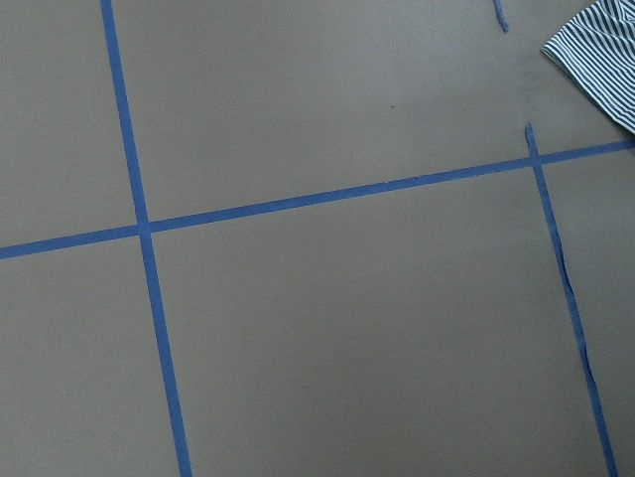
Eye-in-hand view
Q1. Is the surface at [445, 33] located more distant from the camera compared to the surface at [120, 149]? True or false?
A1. true

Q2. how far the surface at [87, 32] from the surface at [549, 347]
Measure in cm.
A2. 54.2 cm

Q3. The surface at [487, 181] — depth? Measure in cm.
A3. 47.6 cm

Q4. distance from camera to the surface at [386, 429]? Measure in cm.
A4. 43.1 cm

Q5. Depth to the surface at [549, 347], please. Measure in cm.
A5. 46.6 cm

